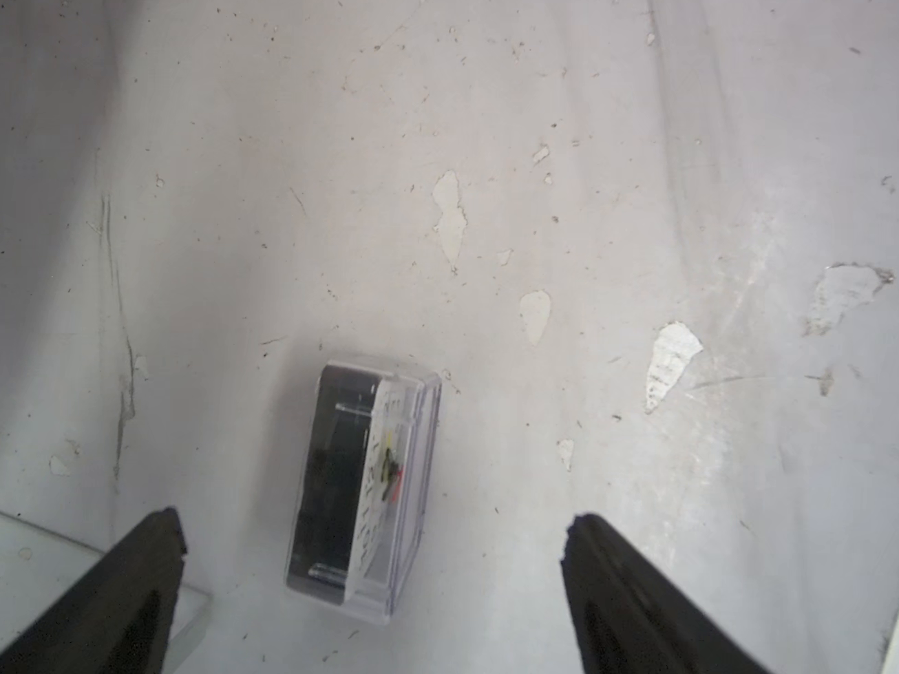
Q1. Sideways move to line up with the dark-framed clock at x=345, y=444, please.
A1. left by 0.9 centimetres

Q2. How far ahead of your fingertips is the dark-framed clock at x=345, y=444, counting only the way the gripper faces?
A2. 2.8 centimetres

